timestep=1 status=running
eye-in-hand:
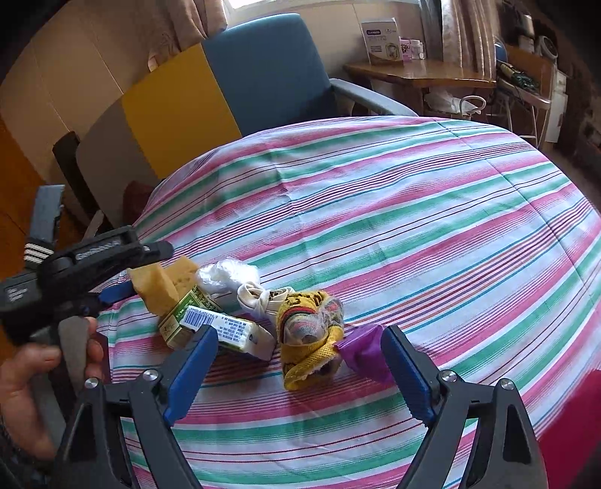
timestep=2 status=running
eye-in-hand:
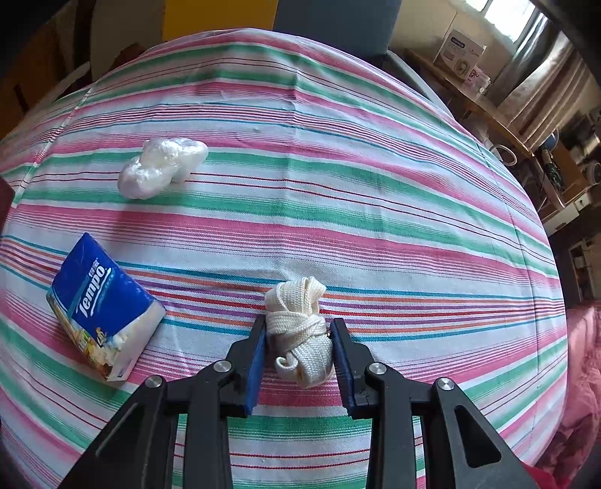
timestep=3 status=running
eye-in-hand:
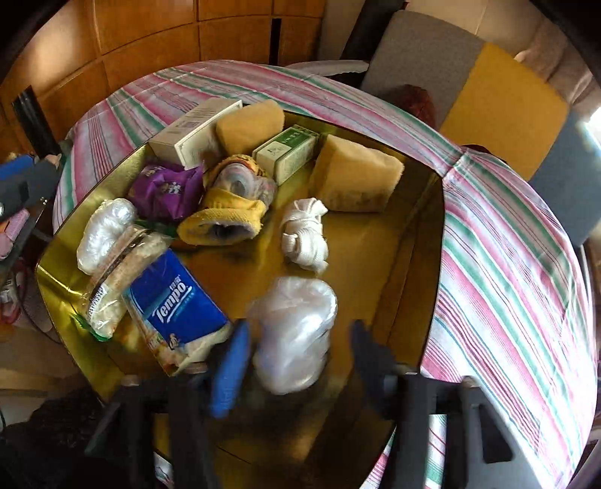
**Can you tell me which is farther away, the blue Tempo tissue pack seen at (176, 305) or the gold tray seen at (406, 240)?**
gold tray

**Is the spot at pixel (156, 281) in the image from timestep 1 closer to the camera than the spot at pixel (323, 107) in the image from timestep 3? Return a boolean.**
true

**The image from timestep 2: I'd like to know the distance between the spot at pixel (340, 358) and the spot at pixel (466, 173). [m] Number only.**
0.27

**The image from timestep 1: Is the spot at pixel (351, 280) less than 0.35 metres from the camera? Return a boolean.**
true

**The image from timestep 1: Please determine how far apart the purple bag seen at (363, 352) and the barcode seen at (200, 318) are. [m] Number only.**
0.13

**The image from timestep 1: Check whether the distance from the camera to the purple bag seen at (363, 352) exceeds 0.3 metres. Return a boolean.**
false

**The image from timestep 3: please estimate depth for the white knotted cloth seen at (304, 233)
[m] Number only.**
0.15

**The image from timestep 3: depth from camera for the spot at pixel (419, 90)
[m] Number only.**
0.58

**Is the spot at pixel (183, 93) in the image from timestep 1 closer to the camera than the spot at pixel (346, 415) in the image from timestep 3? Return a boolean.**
false

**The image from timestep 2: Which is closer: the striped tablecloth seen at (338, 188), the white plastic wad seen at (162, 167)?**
white plastic wad

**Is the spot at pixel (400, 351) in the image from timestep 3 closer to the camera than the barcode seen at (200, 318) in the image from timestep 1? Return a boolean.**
true

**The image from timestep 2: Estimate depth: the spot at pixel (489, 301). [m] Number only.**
0.15

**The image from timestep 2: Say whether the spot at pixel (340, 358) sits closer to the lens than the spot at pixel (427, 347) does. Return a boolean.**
true

